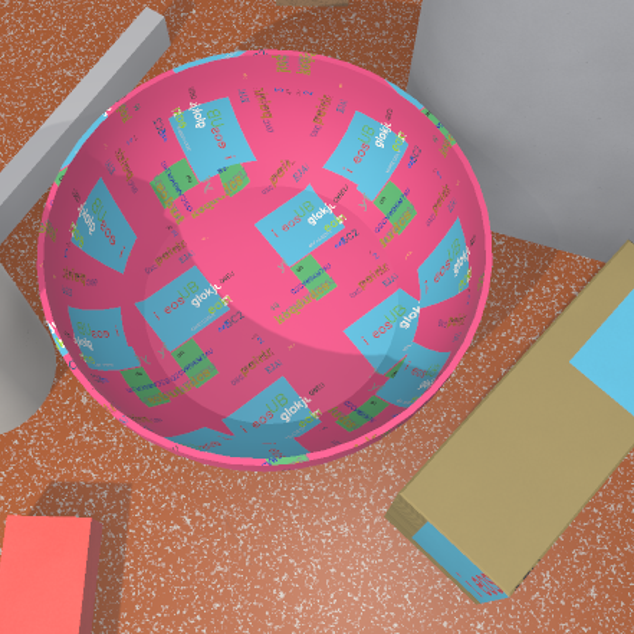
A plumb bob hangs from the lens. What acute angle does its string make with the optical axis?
Around 20 degrees

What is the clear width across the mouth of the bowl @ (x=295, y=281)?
Around 5.9 in

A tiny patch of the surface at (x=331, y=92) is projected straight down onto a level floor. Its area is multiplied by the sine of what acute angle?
Around 10 degrees

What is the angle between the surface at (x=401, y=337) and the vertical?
Around 44 degrees

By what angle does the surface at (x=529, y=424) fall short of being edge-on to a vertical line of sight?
Around 90 degrees

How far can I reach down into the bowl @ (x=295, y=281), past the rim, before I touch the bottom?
Around 2.3 in

